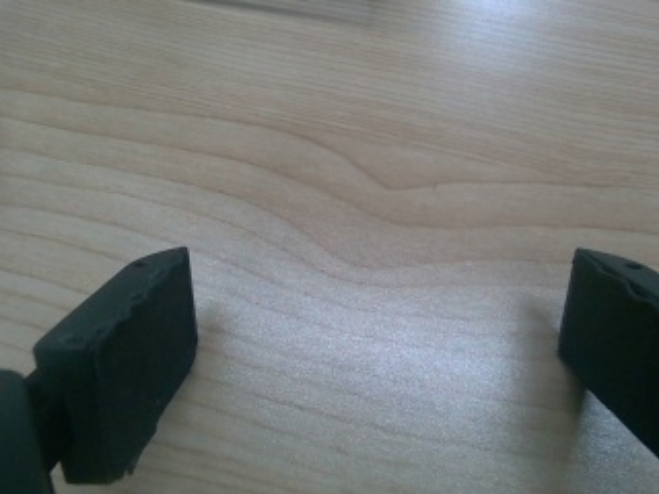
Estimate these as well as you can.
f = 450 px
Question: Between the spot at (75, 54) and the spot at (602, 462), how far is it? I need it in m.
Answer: 0.187 m

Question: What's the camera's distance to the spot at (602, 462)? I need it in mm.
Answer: 90 mm

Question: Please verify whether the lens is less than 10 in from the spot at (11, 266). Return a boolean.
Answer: true

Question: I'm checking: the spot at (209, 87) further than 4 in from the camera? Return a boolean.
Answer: true

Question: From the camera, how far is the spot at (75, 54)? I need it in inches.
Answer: 5.9 in

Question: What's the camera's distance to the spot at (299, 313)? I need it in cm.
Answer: 10.6 cm

